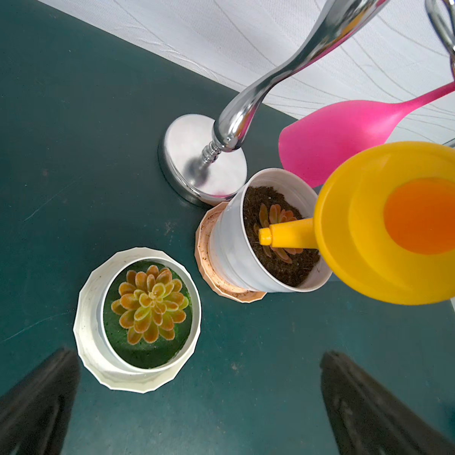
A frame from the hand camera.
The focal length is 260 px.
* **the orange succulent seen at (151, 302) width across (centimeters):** 6.0
